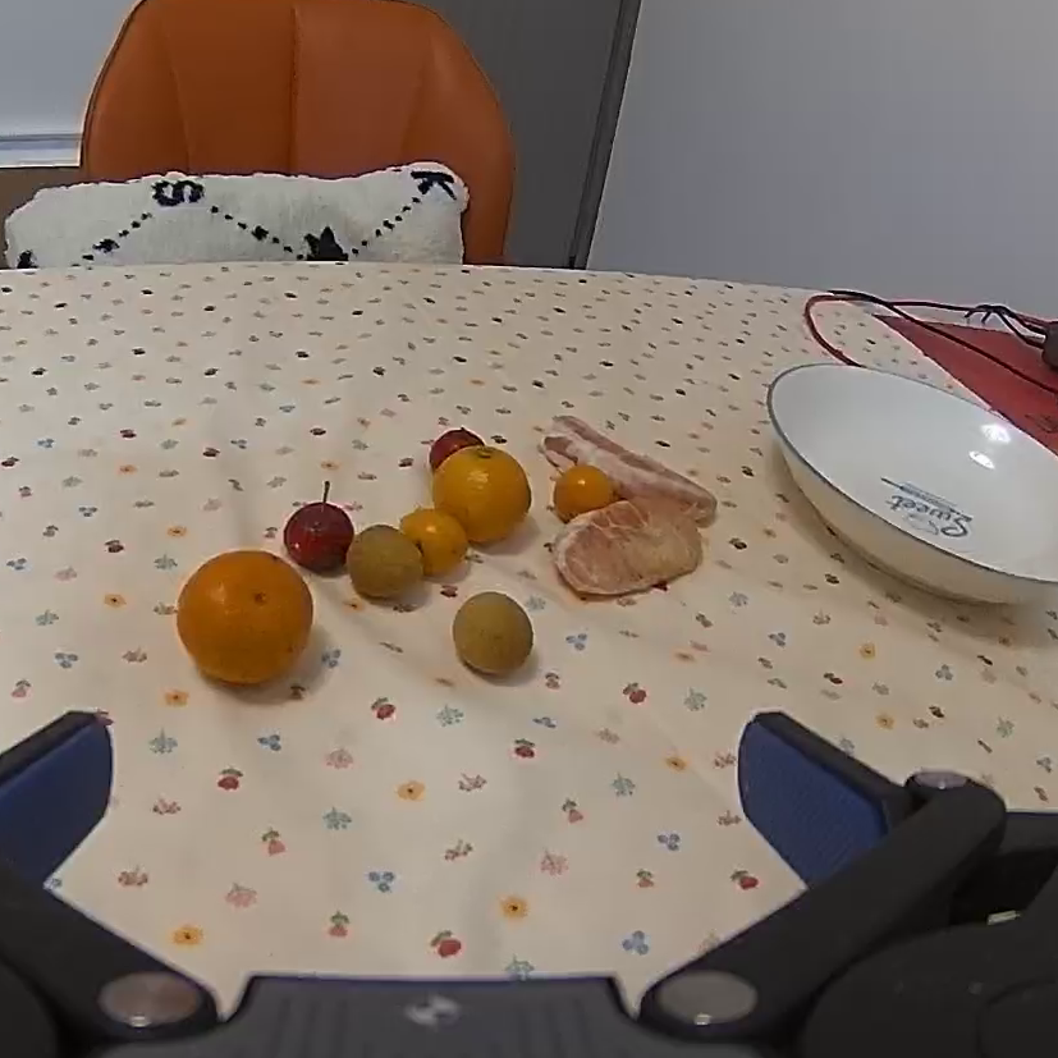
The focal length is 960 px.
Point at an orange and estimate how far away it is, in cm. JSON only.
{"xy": [246, 608], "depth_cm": 28.4}
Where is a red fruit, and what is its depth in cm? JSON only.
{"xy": [316, 532], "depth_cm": 34.9}
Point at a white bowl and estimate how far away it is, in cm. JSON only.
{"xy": [928, 480], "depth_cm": 48.9}
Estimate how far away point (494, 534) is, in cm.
37.8
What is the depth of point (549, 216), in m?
2.20
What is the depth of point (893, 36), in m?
1.24
